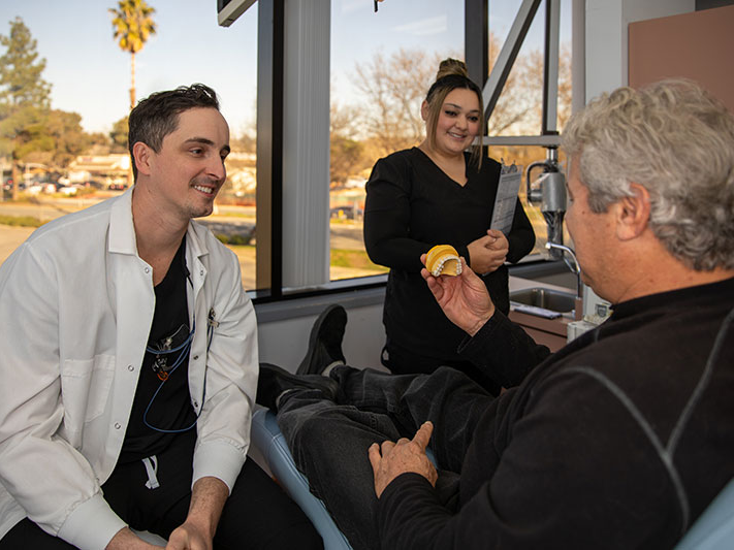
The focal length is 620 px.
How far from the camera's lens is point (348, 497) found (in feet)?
4.36

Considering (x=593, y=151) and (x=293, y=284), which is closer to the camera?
(x=593, y=151)

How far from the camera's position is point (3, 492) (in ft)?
4.55

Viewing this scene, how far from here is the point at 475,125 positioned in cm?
216

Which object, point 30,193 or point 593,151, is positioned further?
point 30,193

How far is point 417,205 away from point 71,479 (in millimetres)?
1306

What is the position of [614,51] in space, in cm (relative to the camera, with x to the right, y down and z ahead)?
(84, -76, 210)

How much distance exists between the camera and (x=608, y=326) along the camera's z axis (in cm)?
91

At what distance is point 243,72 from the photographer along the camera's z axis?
2953 millimetres

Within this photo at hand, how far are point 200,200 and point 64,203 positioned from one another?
4.40 feet

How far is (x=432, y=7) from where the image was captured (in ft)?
12.1

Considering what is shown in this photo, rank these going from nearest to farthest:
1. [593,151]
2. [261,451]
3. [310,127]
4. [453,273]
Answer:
[593,151], [453,273], [261,451], [310,127]

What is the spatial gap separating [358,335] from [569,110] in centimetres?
253

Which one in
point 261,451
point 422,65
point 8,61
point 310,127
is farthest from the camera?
point 422,65

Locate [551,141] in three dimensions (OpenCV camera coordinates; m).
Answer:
(0.64, -0.46, 2.15)

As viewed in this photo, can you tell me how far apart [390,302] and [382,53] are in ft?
5.98

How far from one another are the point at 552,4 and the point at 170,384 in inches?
74.3

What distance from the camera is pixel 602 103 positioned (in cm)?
95

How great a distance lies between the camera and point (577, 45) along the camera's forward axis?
2172 millimetres

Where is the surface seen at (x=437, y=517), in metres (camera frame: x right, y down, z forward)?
(0.11, 0.38, 0.97)

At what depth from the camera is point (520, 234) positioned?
2290mm

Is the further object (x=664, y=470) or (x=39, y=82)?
(x=39, y=82)

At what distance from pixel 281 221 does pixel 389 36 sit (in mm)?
1308
